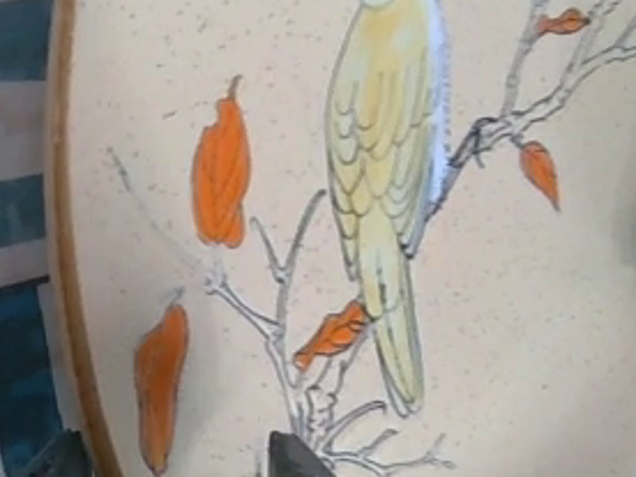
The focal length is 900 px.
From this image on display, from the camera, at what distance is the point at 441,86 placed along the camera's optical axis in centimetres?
20.1

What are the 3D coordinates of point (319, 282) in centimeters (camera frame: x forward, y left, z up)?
(17.9, 0.0, -0.9)

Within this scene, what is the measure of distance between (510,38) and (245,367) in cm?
10.1

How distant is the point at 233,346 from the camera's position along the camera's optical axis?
16.2 cm

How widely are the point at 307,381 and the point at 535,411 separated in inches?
3.11

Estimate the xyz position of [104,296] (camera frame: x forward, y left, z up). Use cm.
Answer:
(13.6, 3.3, -0.9)

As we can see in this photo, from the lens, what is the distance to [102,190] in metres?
0.14

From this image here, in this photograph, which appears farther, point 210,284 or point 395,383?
point 395,383

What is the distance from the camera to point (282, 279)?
6.76 inches

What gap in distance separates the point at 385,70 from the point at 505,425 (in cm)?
9.3

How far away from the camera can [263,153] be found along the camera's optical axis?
0.546ft

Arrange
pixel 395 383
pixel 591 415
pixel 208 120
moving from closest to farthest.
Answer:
pixel 208 120
pixel 395 383
pixel 591 415

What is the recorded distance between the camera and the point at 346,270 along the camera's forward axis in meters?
0.18

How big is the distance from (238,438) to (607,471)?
0.408 feet

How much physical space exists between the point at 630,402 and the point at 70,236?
18.0 cm

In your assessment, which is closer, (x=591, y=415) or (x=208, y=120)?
(x=208, y=120)

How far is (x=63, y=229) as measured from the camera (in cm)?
12.5

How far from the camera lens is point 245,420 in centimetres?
16.5

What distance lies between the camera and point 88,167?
134 millimetres

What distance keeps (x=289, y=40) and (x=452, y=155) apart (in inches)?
2.12

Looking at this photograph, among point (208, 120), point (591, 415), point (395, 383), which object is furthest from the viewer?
point (591, 415)

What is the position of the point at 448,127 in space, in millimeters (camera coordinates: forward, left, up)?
(204, -27, 23)
